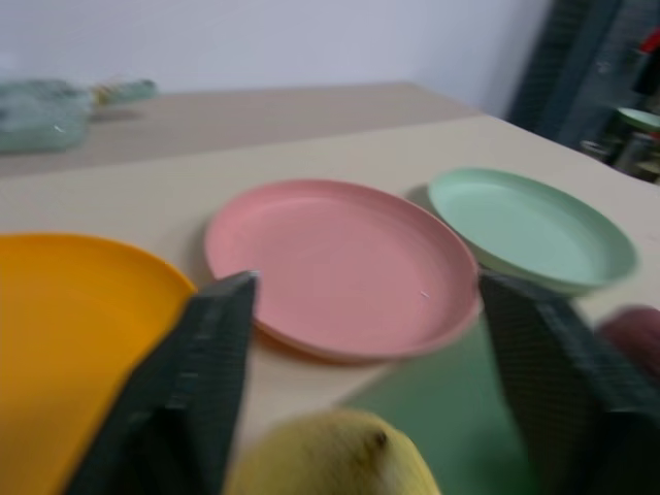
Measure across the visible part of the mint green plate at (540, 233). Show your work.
Physical size ≈ 18.6 cm
Endpoints: (429, 196), (635, 266)
Size in pixels = √((635 - 429)² + (266 - 196)²) = 218 px
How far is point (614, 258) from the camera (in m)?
0.370
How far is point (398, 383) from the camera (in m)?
0.228
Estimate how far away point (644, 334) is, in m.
0.218
